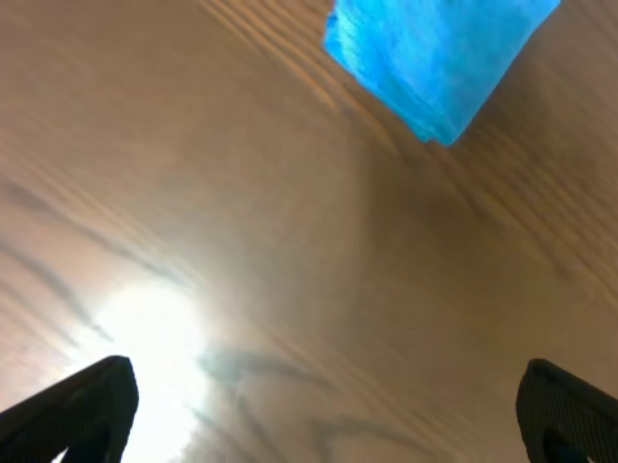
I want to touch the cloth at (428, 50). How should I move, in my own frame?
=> 7.7 cm to the right, 5.7 cm up and 26.3 cm forward
